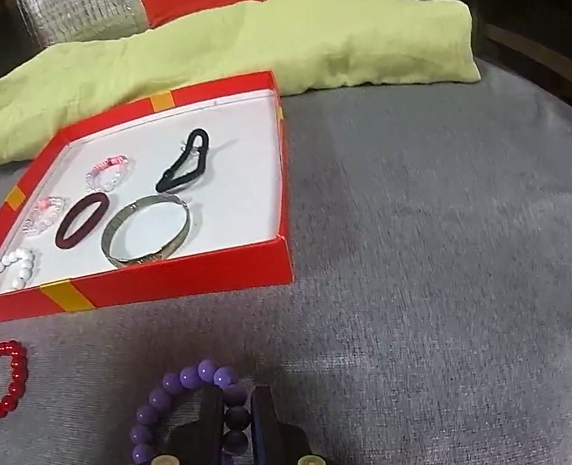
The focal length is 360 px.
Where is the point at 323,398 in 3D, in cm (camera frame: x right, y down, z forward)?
(1.6, 6.5, 13.1)

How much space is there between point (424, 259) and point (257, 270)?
89mm

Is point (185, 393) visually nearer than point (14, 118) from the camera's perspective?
Yes

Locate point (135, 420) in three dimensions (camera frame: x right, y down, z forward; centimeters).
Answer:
(-6.5, 8.2, 12.9)

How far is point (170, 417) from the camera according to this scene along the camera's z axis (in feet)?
0.423

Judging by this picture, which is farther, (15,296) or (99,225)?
(99,225)

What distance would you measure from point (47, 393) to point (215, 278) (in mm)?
113

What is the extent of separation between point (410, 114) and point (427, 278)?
205 millimetres

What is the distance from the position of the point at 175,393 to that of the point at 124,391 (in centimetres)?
3.3

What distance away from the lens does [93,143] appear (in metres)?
0.363

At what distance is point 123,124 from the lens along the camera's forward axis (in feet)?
1.211

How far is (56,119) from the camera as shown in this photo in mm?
346

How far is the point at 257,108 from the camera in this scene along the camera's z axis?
337mm

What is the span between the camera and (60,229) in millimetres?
240

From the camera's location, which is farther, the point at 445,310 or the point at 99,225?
the point at 99,225

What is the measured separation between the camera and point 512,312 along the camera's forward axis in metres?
0.148

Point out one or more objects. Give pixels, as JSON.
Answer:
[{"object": "purple bracelet", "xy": [195, 408]}]

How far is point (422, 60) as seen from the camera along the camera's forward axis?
351 millimetres
